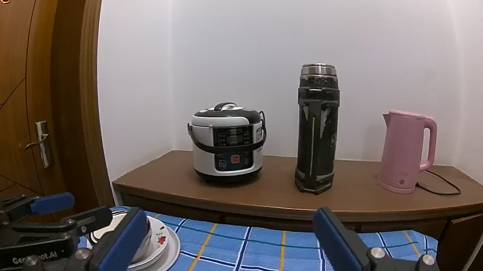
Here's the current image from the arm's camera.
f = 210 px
The rice cooker at pixel (228, 135) is roughly 205 mm across.
The direct distance between the pink kettle at pixel (400, 161) and the wooden sideboard at pixel (165, 186) works out to 696 mm.
The z-distance from the camera to the wooden sideboard at pixel (165, 186) is 584 mm.
The camera is separated from the pink kettle at pixel (400, 161) by 448 mm.
